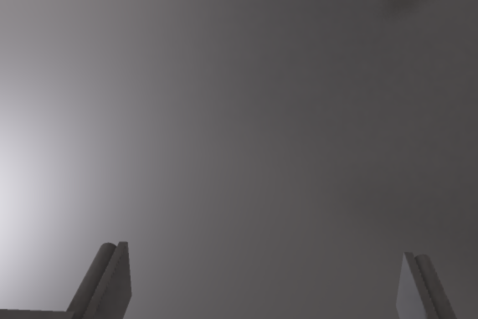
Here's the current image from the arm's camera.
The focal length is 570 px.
Is the gripper currently to the right of the spot at pixel (2, 275), so that it must move left? (yes/no) Yes.
how far forward must the claw go to be level with the spot at pixel (2, 275) Around 0.075 m.
